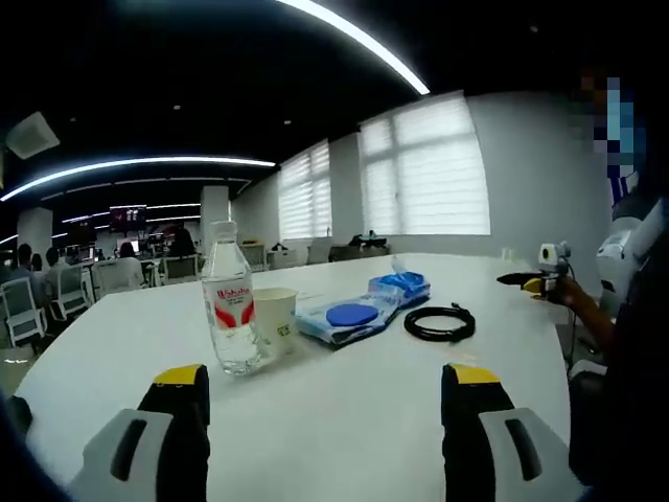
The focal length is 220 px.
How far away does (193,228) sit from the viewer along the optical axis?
4.622m

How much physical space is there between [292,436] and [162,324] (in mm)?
410

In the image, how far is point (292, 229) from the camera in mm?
4225

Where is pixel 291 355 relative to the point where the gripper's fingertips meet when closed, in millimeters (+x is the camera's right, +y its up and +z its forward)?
(-52, -77, 169)

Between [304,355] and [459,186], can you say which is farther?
[459,186]

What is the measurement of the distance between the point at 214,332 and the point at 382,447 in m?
0.207

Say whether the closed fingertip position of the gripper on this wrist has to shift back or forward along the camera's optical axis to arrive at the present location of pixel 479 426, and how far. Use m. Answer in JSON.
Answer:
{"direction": "back", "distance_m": 0.077}

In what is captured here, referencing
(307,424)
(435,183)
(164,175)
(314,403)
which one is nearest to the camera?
(307,424)

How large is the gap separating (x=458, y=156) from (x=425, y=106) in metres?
0.821

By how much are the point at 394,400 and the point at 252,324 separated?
176 millimetres

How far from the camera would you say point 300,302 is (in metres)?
0.557

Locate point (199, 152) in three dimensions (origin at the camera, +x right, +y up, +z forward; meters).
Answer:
(-2.394, 2.071, 3.161)

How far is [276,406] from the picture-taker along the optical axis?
7.32 inches

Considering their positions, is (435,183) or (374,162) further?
(374,162)

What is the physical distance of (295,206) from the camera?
4.092m

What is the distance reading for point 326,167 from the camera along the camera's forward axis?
3.386 metres

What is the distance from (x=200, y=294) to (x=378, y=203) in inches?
99.67

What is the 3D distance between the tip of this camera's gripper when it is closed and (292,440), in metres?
0.102

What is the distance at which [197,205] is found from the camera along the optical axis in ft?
15.134

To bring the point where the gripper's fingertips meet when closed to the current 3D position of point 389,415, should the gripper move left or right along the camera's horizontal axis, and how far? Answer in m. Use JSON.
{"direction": "right", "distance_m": 0.058}

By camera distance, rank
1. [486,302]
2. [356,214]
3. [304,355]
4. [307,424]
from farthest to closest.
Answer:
[356,214]
[486,302]
[304,355]
[307,424]

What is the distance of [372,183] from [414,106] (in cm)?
125.4

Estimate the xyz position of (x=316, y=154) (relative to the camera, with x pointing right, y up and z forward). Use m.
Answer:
(-0.234, 1.935, 3.531)

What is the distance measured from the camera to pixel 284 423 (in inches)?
6.38

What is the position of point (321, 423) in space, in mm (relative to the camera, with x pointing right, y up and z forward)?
(-7, -143, 163)

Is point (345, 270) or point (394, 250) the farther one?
point (394, 250)

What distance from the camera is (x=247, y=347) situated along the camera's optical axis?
232 mm
